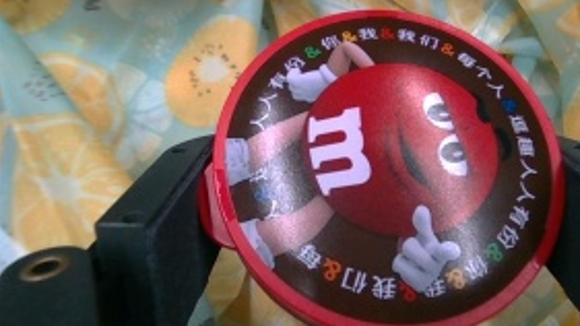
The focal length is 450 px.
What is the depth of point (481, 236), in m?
0.08
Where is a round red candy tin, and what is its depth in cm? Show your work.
Pixel: (387, 186)
Endpoints: (213, 176), (562, 176)
Apparent size = 562 - 213 = 349 px
Physical size ≈ 6.5 cm
Distance = focal length * physical size / apparent size = 450 * 6.5 / 349 = 8.4 cm
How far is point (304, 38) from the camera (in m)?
0.09
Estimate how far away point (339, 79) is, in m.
0.09
